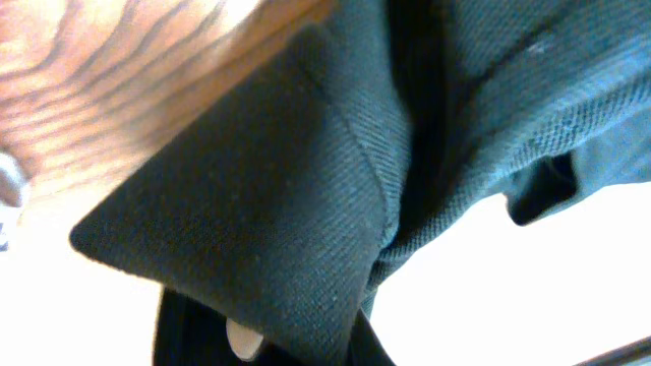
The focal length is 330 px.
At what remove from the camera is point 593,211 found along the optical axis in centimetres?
27.7

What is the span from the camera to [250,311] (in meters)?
0.070

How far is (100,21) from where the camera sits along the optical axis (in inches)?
5.79

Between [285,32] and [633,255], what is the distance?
0.386 meters

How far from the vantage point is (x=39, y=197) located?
178 millimetres

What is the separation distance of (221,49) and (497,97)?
128mm

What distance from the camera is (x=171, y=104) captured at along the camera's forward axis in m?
0.170

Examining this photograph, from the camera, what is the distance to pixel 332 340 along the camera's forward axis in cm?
6.7

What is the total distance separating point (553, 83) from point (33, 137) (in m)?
0.237

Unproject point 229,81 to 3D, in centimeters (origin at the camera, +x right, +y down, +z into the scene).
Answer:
(-5.0, -5.3, 17.0)

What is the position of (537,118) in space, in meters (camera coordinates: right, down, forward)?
(0.083, -0.026, 0.129)

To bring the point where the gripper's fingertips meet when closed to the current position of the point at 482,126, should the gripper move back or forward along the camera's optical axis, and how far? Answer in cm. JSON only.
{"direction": "forward", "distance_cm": 3.9}

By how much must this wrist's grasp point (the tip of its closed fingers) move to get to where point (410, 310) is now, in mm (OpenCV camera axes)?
(75, 78, 195)

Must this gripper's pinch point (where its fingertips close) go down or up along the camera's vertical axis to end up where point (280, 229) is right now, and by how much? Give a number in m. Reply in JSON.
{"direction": "up", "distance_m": 0.023}

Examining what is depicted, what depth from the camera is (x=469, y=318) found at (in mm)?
316

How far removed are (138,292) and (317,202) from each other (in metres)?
0.197

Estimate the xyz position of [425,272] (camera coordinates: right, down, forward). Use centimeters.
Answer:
(8.1, 7.3, 27.1)

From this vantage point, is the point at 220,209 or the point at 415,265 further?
the point at 415,265

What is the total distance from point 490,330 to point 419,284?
0.124m

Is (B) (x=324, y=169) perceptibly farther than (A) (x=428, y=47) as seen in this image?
No

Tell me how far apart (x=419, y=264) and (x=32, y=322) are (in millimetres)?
274

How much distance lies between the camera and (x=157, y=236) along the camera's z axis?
0.072 metres

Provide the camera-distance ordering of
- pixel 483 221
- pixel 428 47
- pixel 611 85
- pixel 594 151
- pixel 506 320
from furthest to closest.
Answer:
pixel 506 320
pixel 483 221
pixel 594 151
pixel 428 47
pixel 611 85

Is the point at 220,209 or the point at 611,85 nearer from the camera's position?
the point at 220,209

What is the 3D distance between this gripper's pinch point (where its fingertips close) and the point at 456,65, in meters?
0.111

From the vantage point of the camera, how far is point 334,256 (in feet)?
0.264

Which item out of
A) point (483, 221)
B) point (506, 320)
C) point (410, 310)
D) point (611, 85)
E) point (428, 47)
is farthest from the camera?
point (506, 320)
